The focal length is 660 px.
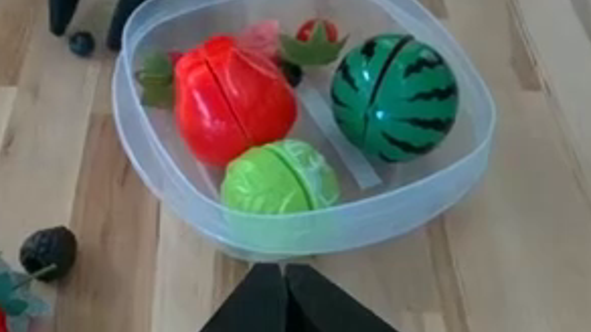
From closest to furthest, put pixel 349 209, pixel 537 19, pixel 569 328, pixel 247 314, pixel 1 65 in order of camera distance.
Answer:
pixel 247 314, pixel 349 209, pixel 569 328, pixel 1 65, pixel 537 19

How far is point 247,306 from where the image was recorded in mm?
86

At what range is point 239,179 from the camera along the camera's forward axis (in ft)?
0.95

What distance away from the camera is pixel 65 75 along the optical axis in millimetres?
375

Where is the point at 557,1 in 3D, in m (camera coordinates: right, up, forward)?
(0.178, 0.113, 0.470)

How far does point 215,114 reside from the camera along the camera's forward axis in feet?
1.00

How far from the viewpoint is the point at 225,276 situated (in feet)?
1.00

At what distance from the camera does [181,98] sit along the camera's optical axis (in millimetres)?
314

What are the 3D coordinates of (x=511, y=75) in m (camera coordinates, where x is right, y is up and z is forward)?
(0.130, 0.055, 0.415)

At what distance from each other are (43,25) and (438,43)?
0.24m

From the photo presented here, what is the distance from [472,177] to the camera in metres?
0.32

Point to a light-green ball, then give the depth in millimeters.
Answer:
(280,179), 286 millimeters

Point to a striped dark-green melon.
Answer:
(395, 94)

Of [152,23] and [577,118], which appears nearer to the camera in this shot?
[152,23]

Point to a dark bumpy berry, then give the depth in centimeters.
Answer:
(49,254), 28.3 centimeters

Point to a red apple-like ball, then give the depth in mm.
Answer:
(233, 100), 305 mm

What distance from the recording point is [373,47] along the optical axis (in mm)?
320

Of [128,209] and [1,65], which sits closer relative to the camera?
[128,209]

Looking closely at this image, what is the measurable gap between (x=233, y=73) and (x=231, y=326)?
240mm

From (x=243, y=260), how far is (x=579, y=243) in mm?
169

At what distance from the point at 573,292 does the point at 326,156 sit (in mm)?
136
